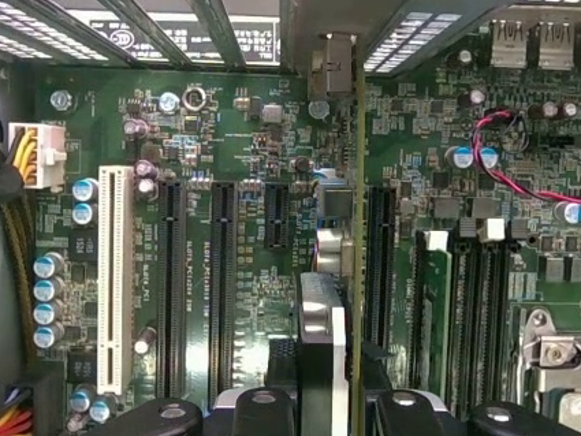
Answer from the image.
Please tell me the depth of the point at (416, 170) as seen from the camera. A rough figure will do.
~0.21 m
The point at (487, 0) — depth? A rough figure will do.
~0.10 m
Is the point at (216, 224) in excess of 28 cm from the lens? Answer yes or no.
No
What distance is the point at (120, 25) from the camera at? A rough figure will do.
~0.14 m
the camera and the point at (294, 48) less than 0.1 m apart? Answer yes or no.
No
